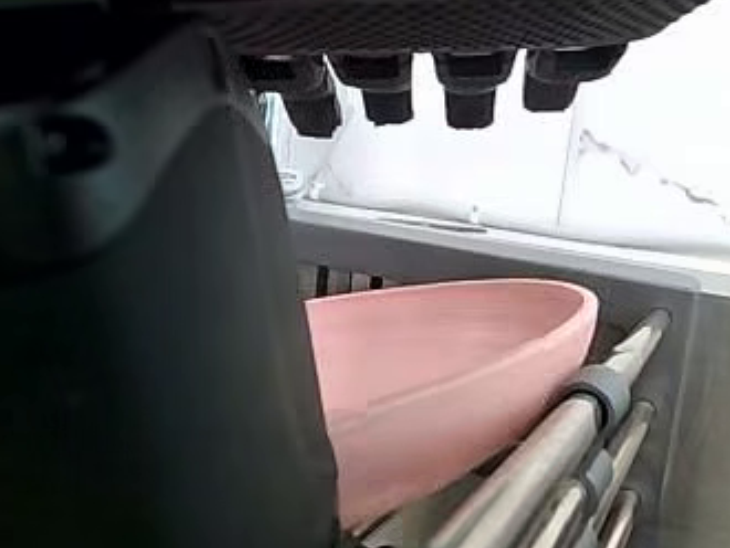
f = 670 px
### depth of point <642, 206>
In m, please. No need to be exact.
Roughly 0.33 metres

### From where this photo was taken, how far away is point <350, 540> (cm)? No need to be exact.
Roughly 7 centimetres

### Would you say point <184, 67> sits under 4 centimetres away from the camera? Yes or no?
No

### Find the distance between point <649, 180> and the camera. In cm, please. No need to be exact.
Roughly 33 centimetres

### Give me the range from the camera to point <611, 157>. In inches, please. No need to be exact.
Roughly 13 inches

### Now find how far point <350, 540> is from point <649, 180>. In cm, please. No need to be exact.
Roughly 30 centimetres

